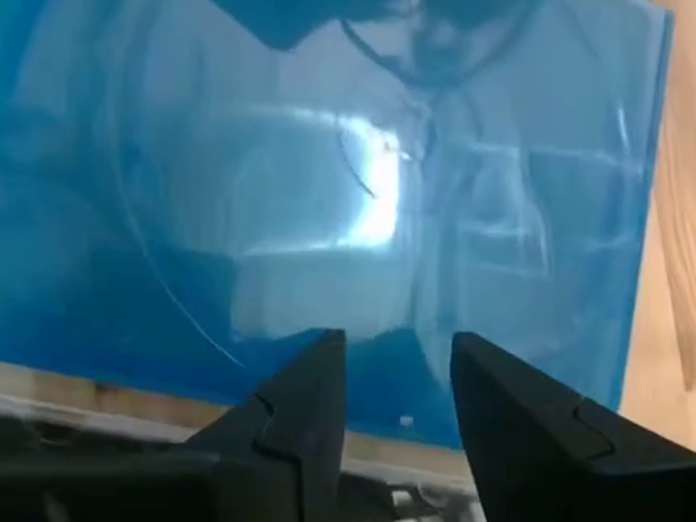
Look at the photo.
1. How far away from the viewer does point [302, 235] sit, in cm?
12.7 centimetres.
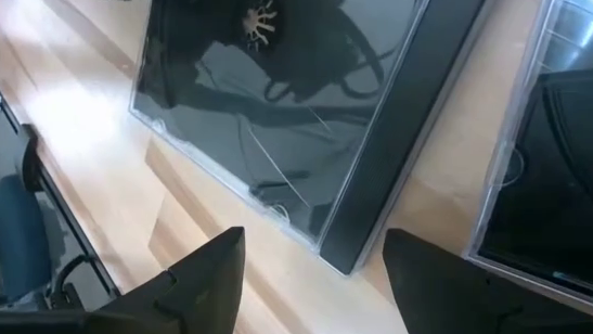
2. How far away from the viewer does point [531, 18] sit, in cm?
8.7 centimetres.
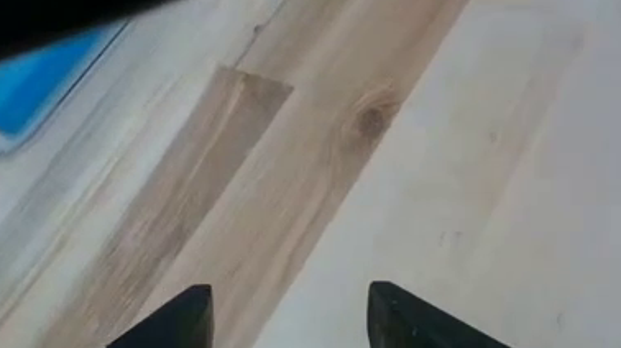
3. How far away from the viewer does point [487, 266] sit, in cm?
16.6 centimetres.
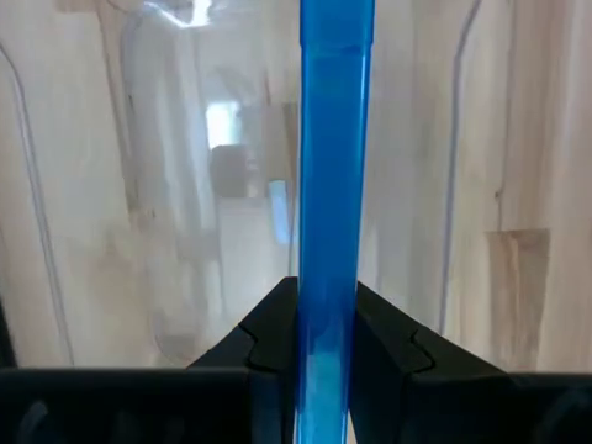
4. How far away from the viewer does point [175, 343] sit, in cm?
26.6 centimetres.
